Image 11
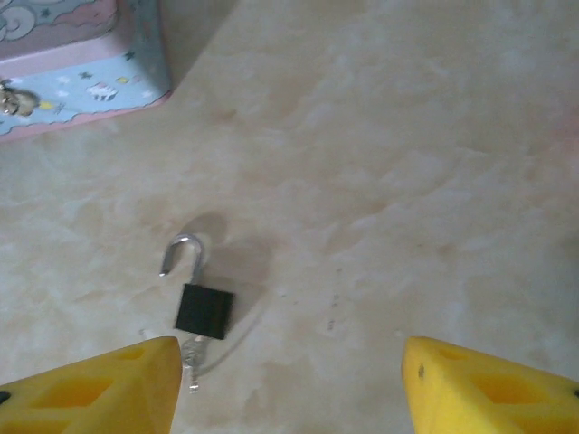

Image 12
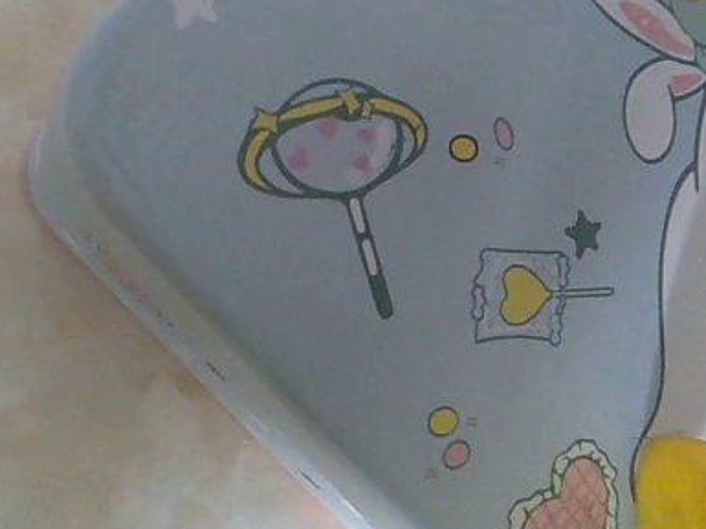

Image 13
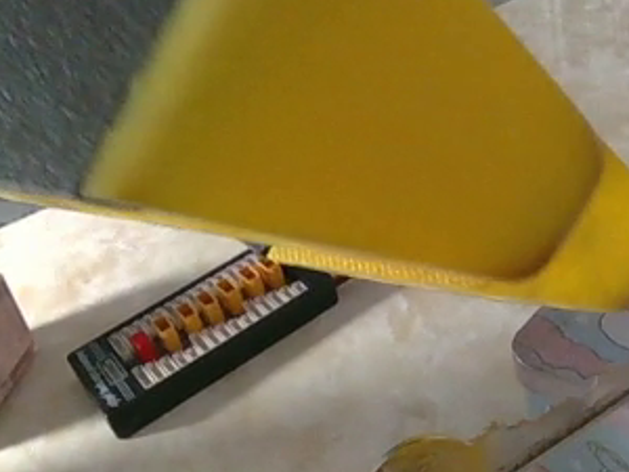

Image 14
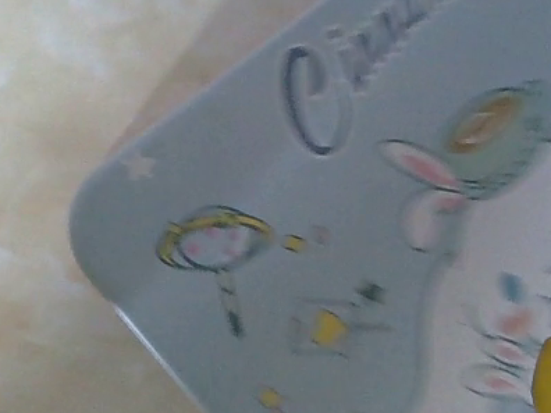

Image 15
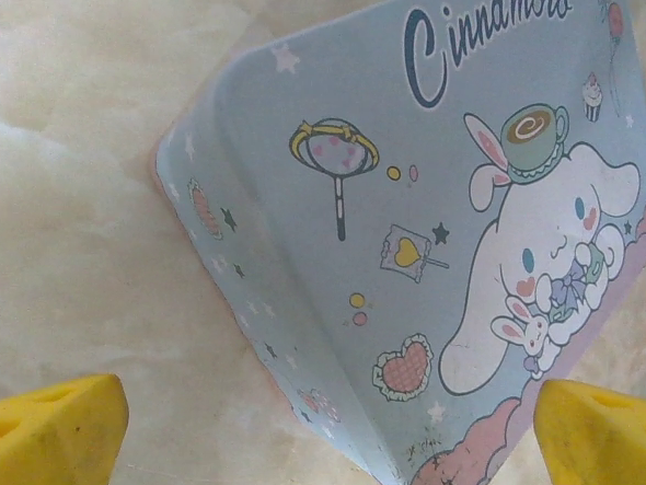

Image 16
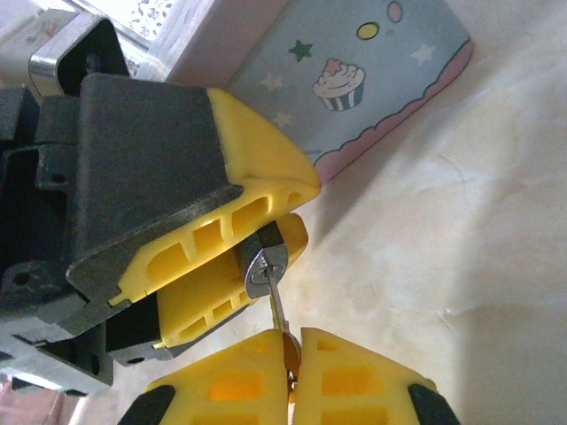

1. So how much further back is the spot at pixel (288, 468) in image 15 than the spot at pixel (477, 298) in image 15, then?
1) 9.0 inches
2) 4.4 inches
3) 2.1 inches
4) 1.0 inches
3) 2.1 inches
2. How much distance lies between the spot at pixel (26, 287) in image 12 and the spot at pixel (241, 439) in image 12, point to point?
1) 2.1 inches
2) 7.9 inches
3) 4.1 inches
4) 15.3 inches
1) 2.1 inches
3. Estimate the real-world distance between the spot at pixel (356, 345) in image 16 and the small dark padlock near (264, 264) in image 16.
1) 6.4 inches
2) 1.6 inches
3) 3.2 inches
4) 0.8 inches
2) 1.6 inches
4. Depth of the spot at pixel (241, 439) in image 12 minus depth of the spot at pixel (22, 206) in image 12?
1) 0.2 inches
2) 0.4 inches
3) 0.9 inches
3) 0.9 inches
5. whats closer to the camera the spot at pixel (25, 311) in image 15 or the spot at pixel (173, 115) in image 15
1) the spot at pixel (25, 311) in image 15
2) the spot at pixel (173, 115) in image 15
1) the spot at pixel (25, 311) in image 15
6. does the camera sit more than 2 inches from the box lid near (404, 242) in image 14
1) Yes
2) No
1) Yes
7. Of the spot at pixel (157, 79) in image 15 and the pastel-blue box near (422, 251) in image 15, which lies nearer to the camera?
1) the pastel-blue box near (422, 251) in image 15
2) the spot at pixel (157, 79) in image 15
1) the pastel-blue box near (422, 251) in image 15
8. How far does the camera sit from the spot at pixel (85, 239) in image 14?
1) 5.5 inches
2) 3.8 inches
2) 3.8 inches
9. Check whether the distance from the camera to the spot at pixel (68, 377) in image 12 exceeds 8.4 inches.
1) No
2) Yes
1) No
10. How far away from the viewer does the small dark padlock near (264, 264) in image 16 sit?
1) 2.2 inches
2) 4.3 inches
2) 4.3 inches
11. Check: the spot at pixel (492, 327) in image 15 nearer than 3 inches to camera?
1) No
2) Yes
1) No
